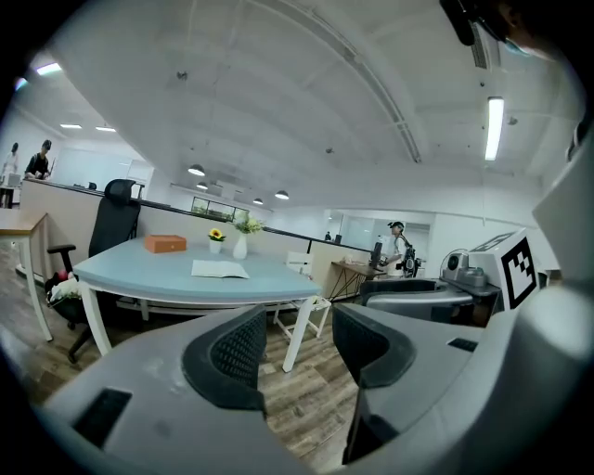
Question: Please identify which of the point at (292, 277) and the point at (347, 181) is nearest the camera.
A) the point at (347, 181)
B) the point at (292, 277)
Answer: B)

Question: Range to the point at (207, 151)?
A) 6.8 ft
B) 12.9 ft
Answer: B)

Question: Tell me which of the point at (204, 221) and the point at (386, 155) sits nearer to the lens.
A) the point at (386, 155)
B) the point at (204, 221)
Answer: B)

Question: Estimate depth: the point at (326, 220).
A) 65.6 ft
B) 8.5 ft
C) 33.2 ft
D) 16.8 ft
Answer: D)

